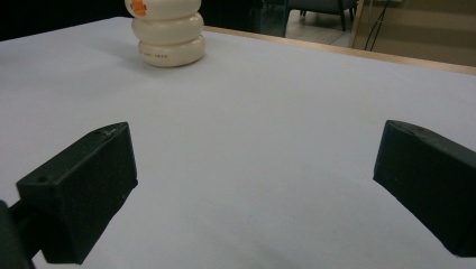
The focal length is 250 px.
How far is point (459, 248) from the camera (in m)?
0.063
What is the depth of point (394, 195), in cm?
8.3
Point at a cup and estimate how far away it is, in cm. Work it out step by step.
Position in the image: (167, 34)
Endpoints: (135, 33), (201, 33)
Size in pixels = 201 - 135 = 66 px
Real size: about 9.2 cm
Depth = focal length * real size / size in pixels = 250 * 9.2 / 66 = 34.8 cm
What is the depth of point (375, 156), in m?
0.199
